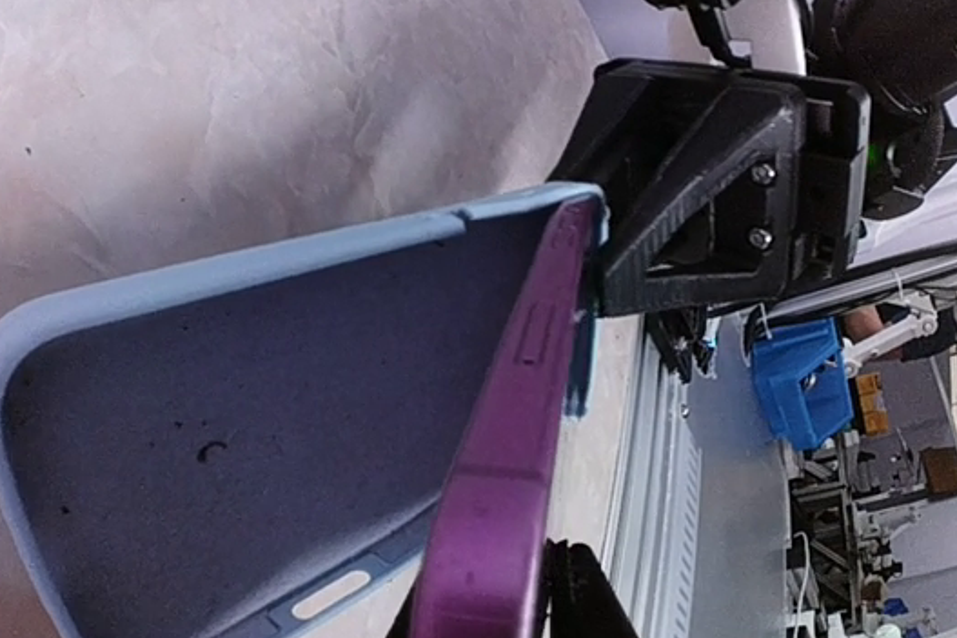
Please report the distance between the fingertips and the purple phone at (478, 588). Report lengths in cm.

4.7 cm

